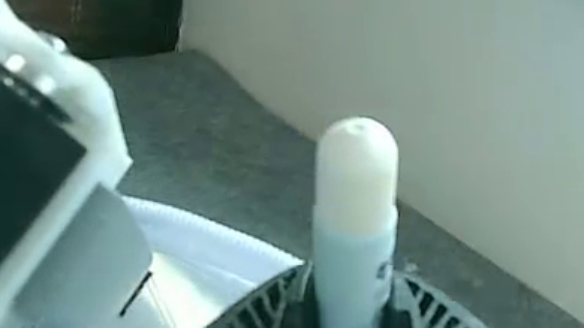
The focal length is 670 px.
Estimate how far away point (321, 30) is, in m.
0.583
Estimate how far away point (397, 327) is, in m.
0.118
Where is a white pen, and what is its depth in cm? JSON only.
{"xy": [355, 168], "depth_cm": 10.7}
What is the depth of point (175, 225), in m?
0.152
